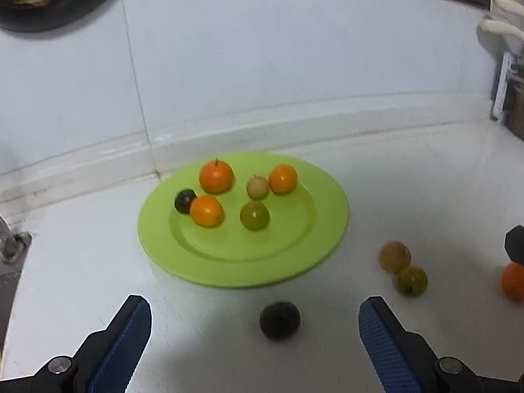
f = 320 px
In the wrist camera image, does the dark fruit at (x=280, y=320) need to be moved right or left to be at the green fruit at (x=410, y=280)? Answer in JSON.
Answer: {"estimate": "right"}
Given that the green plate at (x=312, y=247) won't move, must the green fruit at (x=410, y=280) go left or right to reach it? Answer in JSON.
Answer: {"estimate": "left"}
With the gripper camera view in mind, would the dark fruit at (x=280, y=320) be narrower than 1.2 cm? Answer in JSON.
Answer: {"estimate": false}
